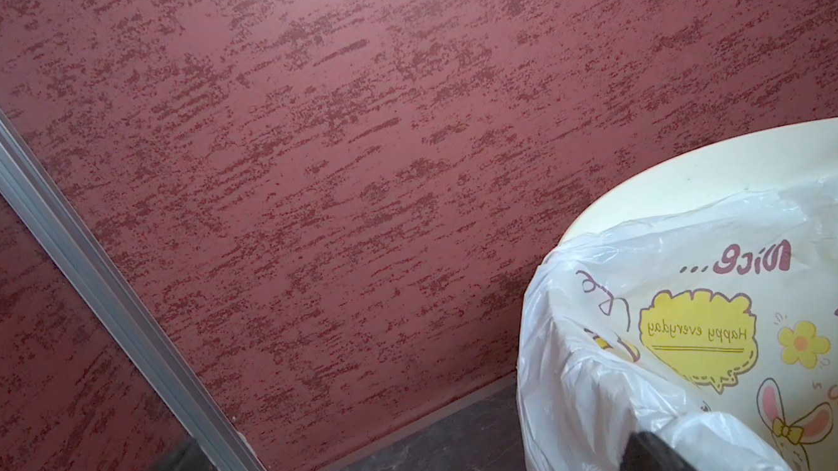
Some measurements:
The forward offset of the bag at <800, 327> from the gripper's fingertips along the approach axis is 0.19 m.
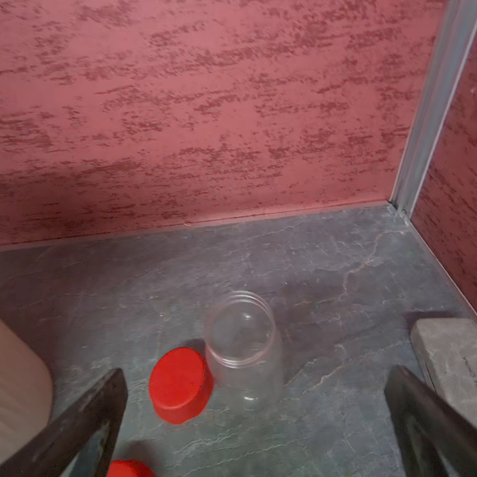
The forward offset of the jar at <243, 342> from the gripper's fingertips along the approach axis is 0.10 m.
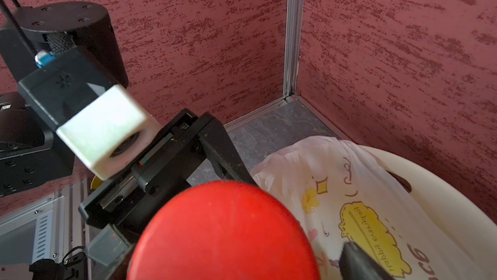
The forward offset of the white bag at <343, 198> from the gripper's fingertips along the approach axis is 0.17 m.
